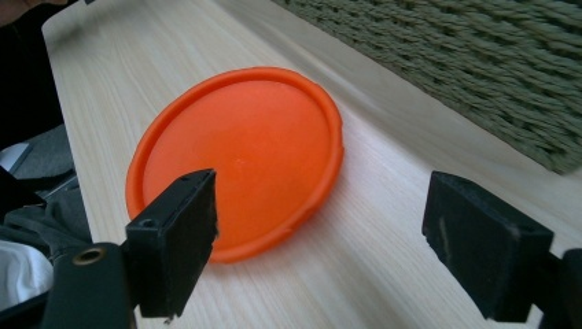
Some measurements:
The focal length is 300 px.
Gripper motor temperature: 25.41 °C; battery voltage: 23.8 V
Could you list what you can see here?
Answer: I can see a round orange plate-like object, a green woven item, a pale wood-grain surface, two black gripper fingers, and some dark, grey and white items at the left edge.
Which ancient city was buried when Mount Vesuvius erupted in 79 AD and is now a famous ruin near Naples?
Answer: Pompeii
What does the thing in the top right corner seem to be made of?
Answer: It seems to be made of woven or braided green cord-like strands.
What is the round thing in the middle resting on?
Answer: The round orange plate-like object is resting on a pale tabletop with a wood-grain look.
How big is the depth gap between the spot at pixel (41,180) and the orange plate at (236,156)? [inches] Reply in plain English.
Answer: Along the optical axis, the spot at pixel (41,180) lies beyond the orange plate at (236,156) by 41.4 inches.
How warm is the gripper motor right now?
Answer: 25.41 °C
